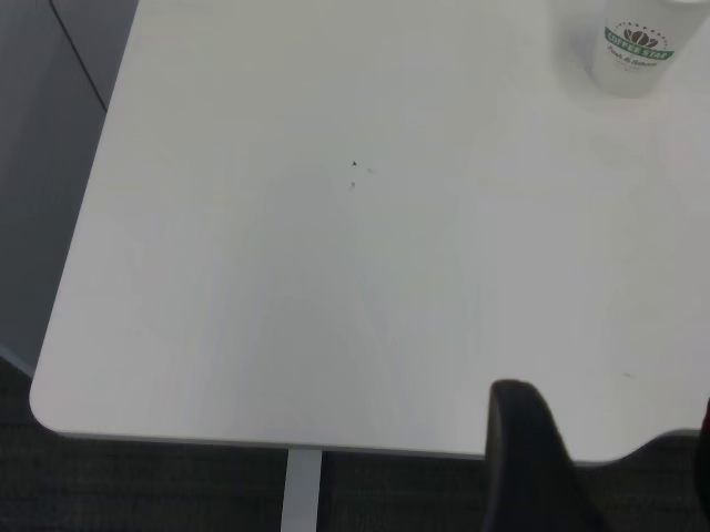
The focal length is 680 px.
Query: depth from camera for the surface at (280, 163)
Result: Approximately 56.8 centimeters.
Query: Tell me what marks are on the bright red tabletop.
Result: The tabletop is white, with a few small dark marks.
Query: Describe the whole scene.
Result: A mostly bare white table with rounded corners fills the view, with a white paper cup bearing a green logo near its far right side. A grey panel stands to the left, and dark flooring and a pale table leg show below the near edge. Black gripper fingers reach in at the lower right.
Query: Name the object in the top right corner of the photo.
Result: A coffee cup
